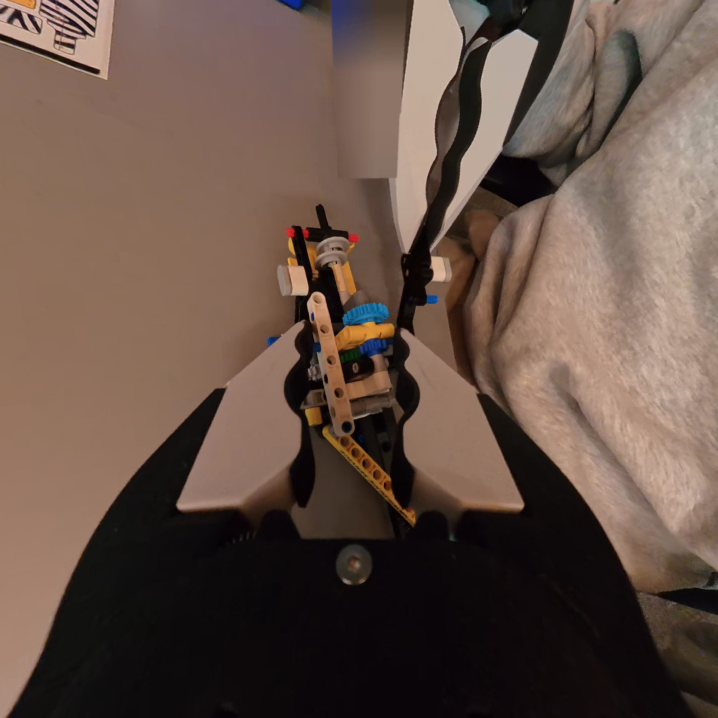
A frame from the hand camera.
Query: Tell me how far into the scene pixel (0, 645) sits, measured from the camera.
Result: Around 10.1cm.
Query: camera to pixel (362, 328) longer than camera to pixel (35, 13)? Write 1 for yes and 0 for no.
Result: 0
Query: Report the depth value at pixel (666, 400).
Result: Around 18.1cm.
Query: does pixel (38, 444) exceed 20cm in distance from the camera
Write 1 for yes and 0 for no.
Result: 0
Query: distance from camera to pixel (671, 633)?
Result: Around 21.4cm.
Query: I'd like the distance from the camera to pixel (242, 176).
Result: Around 19.7cm.
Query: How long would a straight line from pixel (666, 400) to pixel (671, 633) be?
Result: Around 17.8cm.
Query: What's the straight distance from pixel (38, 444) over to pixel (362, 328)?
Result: Around 13.9cm.
